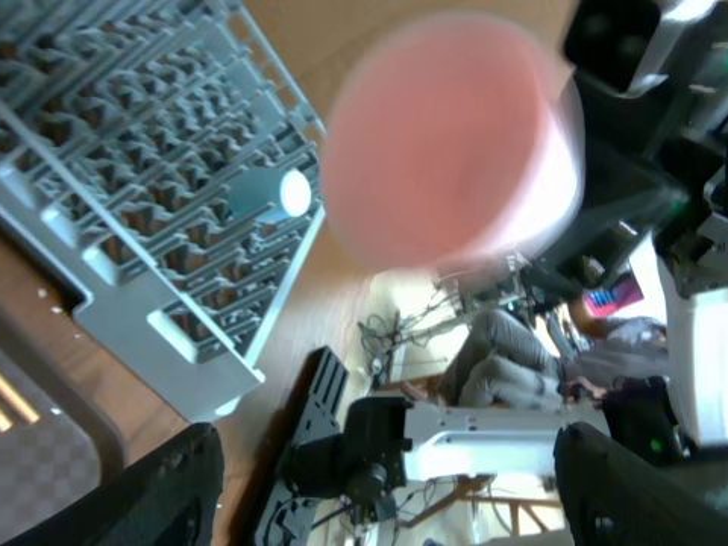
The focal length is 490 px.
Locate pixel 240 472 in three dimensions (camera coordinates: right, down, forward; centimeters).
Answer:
(-12.7, 20.7, 51.7)

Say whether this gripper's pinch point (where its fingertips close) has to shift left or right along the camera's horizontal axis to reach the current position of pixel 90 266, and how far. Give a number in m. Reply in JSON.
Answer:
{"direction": "left", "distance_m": 0.220}

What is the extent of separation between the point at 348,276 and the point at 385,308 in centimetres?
230.8

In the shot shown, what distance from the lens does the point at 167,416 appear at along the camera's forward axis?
47.1 centimetres

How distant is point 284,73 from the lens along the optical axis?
0.778 meters

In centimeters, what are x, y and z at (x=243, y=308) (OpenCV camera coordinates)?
(-14.0, 4.2, 58.5)

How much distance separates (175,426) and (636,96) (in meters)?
0.457

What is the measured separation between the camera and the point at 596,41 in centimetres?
20.2

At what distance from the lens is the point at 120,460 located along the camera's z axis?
0.411 metres

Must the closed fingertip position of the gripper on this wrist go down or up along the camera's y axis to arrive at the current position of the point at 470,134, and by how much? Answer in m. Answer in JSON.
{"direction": "up", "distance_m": 0.076}

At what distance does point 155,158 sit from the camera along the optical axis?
0.566 metres

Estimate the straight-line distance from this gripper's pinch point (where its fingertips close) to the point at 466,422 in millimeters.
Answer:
412

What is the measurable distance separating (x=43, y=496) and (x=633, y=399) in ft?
1.580

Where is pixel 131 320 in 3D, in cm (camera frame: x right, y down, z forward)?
(-19.6, 4.0, 42.6)

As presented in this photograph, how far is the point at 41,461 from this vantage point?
0.365m

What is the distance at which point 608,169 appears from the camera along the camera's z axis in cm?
21.0

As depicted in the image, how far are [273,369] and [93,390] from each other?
0.234 metres

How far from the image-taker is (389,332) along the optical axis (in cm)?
313.3

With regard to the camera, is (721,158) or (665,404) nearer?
(721,158)

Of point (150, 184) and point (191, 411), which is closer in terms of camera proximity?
point (191, 411)

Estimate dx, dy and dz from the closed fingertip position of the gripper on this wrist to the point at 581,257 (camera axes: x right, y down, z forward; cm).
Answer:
(9.5, -4.1, 12.3)

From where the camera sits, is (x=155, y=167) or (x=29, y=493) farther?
(x=155, y=167)

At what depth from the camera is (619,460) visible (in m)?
0.074

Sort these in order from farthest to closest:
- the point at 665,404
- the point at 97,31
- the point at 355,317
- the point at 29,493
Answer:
the point at 355,317
the point at 97,31
the point at 665,404
the point at 29,493

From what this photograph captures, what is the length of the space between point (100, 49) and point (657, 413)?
67.8cm

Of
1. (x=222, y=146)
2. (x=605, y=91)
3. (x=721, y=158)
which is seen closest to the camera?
(x=605, y=91)

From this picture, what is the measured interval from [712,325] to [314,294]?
1.804ft
